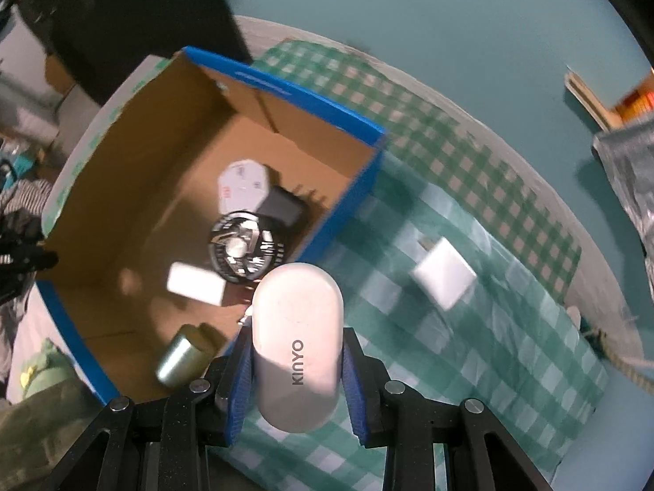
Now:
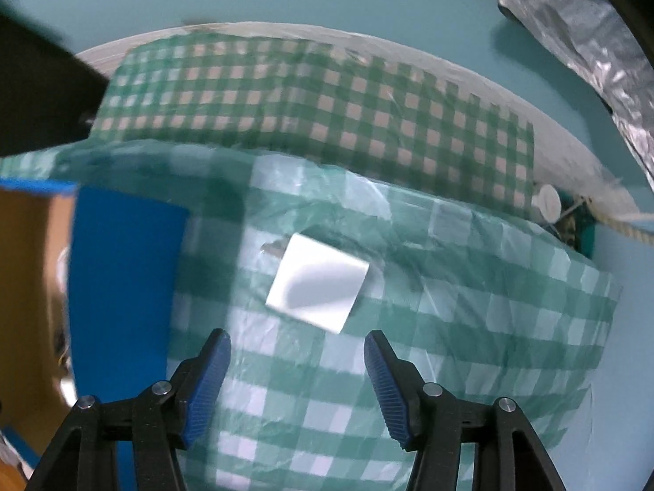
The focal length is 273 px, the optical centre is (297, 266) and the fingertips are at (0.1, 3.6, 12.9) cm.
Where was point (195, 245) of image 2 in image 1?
[367, 216]
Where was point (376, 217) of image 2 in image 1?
[482, 252]
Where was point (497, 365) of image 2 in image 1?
[514, 391]
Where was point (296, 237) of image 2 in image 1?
[445, 241]
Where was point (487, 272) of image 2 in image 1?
[528, 319]
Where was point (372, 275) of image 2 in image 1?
[469, 287]
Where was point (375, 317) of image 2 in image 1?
[461, 315]
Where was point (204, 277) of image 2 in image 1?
[364, 240]
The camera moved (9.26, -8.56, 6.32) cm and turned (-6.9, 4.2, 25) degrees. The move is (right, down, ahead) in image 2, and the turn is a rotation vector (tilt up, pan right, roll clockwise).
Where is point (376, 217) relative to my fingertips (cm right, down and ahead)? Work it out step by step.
Same point in image 1: (482, 252)
Lens distortion: too large to triangulate
Depth by eye ≈ 17.9 cm
Right of the camera ≈ 5.4 cm
Down from the camera ≈ -3.4 cm
From the fingertips = (right, down, depth) - fingertips = (5.4, -3.4, 17.9) - (0.1, 3.6, 12.9) = (5.3, -7.0, 5.0) cm
Between the fingers? no
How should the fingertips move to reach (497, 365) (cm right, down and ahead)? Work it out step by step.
Same point in image 1: (514, 391)
Lens distortion: too large to triangulate
Depth by eye ≈ 18.1 cm
Right of the camera ≈ 17.6 cm
Down from the camera ≈ 8.7 cm
From the fingertips = (right, down, depth) - fingertips = (17.6, 8.7, 18.1) - (0.1, 3.6, 12.9) = (17.5, 5.1, 5.2) cm
Between the fingers? no
